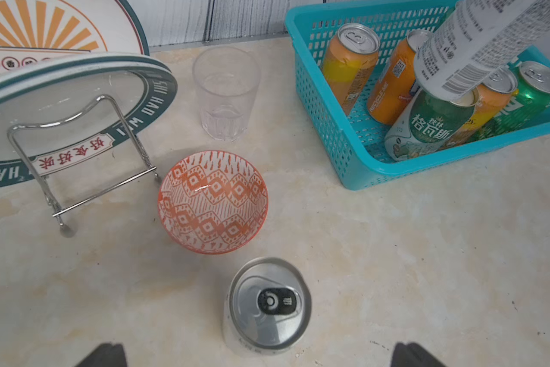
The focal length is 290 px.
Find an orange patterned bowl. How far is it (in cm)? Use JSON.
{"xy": [212, 202], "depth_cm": 34.9}
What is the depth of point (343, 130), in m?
0.300
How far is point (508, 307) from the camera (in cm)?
34.3
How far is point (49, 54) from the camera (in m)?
0.262
